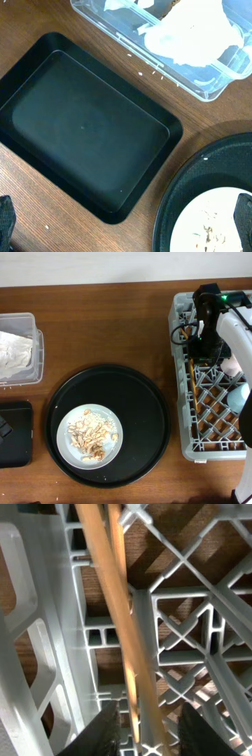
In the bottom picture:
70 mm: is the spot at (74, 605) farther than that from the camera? yes
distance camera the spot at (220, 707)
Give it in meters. Estimated at 0.201 m.
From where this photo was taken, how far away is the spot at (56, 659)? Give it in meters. Its depth is about 0.129 m.
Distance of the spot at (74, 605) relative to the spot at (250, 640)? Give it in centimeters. approx 10.8 cm
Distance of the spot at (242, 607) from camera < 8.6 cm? no
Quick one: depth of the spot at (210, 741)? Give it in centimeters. 5.9 cm.
